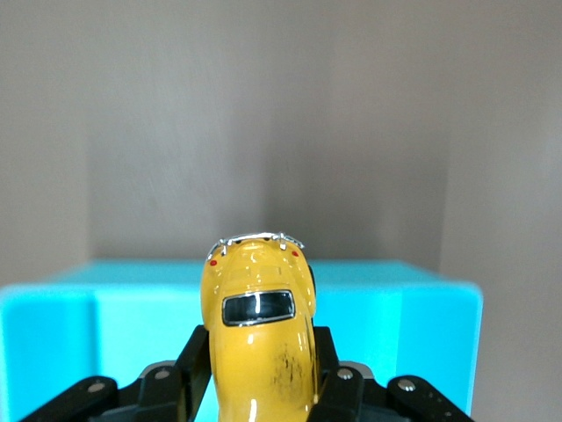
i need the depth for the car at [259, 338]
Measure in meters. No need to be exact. 0.12
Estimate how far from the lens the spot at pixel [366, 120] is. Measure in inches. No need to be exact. 12
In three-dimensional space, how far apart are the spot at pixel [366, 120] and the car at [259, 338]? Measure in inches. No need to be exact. 10
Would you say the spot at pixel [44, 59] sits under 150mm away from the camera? no
